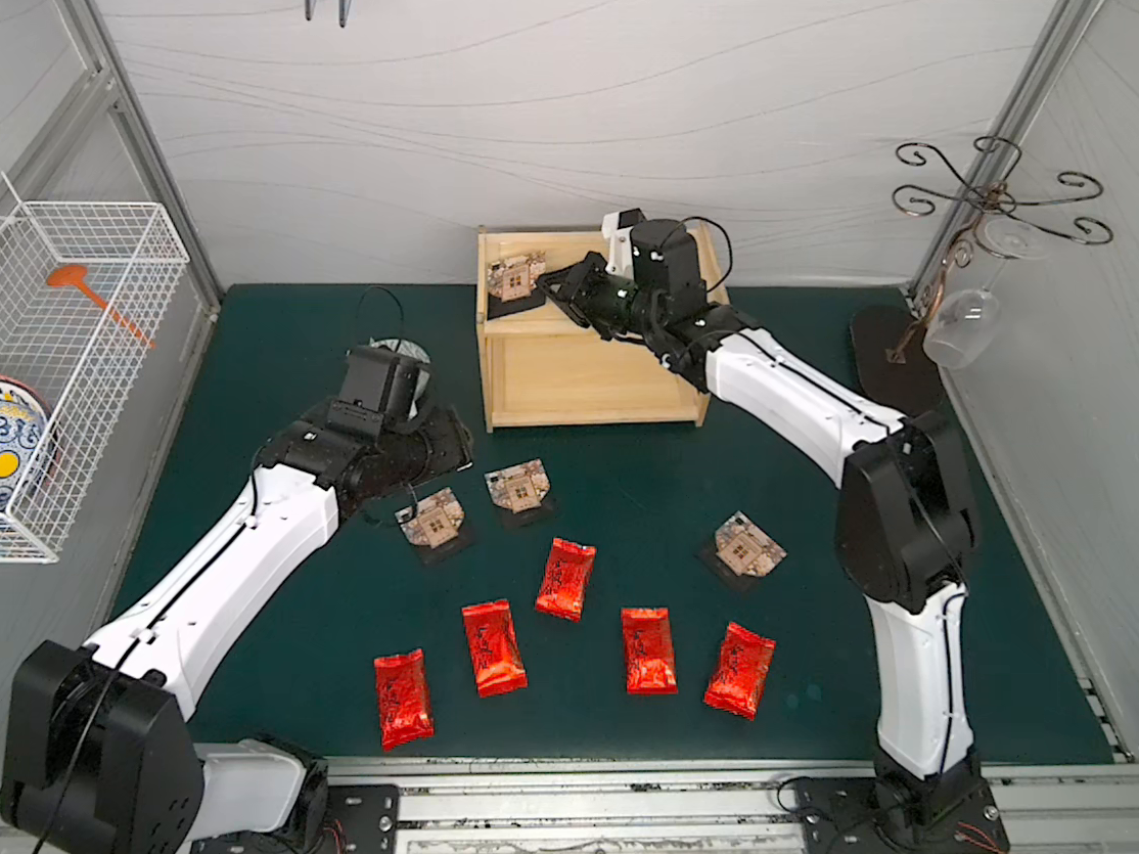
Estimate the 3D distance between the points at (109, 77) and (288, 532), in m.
0.735
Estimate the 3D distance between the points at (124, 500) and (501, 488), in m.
0.529
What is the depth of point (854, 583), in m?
0.592
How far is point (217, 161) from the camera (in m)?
1.072
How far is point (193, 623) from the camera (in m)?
0.451
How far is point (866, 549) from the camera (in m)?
0.540
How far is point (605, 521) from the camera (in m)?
0.970
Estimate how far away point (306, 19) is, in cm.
75.1
